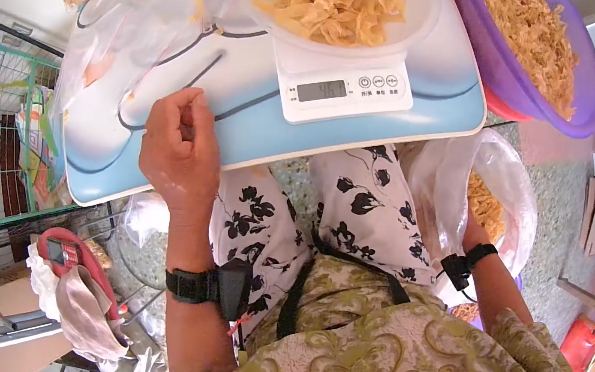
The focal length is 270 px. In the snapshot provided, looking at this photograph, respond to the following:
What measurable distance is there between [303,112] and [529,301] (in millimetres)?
1369

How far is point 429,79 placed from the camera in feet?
0.843

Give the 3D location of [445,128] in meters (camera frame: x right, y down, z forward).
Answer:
(0.170, -0.070, 0.269)

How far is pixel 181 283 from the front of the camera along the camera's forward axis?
0.809 feet

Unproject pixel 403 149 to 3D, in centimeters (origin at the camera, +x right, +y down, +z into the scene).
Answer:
(28.2, -10.1, 66.2)

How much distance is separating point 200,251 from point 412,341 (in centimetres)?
22.5

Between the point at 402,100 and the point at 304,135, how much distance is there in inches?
4.28

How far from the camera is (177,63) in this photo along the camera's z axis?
10.37 inches

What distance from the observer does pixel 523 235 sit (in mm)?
364

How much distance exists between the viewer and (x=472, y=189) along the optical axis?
0.534 m

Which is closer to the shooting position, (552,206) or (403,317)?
(403,317)

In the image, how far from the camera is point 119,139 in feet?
0.902

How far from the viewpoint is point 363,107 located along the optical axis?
0.826 ft

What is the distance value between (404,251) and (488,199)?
0.377 meters

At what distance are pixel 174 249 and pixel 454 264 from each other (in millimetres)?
434

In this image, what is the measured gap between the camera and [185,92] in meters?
0.227

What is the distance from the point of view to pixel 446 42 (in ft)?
0.833

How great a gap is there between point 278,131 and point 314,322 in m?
0.217

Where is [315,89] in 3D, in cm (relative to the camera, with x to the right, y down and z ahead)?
(1.7, -9.5, 24.9)
